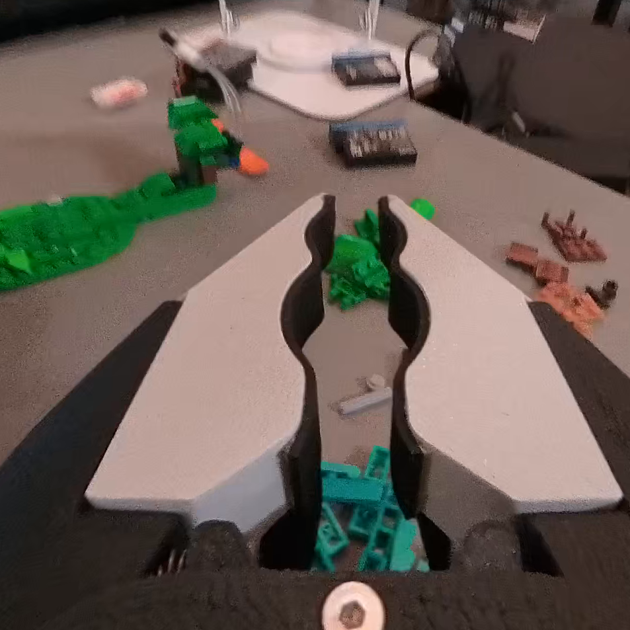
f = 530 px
How far is the surface at 65,233 from me, looking through this camera, in mm? Leave out the unit.
285
Compute the depth of the surface at 613,78 in camera coordinates. Report lengths in mm. Leave out the unit.
404
ok so the surface at 493,302 and the surface at 482,88, which one is further away from the camera in this shot
surface at 482,88
Which one is farther, camera-wise: the surface at 595,475 or the surface at 433,210?
surface at 433,210
How far back from the lens is the surface at 109,373, in mm? Leave out the unit.
86
